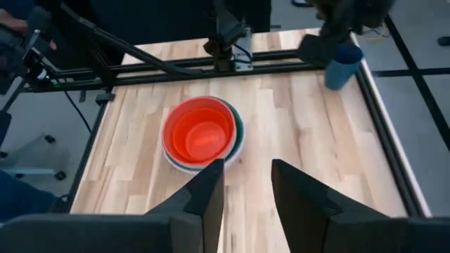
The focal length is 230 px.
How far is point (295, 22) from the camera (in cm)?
210.6
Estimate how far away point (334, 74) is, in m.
0.562
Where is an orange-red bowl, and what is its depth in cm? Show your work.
Pixel: (204, 137)
Opposite edges: (162, 132), (236, 132)
Size in the image = 236 - 162 = 74 px
Actual size ~ 15.1 cm
Distance = focal length * actual size / size in the image = 230 * 15.1 / 74 = 46.9 cm
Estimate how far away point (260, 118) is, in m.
0.595
